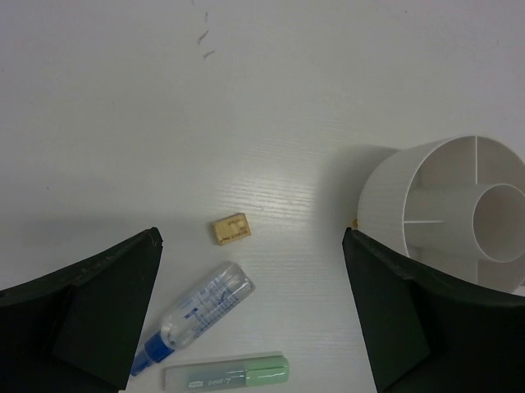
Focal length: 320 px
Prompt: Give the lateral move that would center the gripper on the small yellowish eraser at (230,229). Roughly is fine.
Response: Left: 1 in.

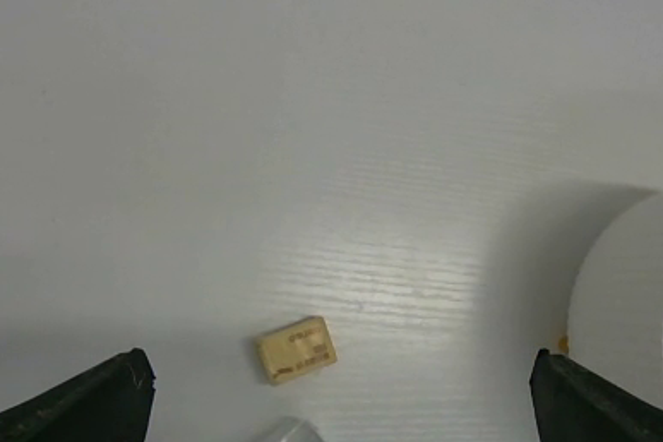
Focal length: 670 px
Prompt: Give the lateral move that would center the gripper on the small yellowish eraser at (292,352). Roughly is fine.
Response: Left: 1 in.

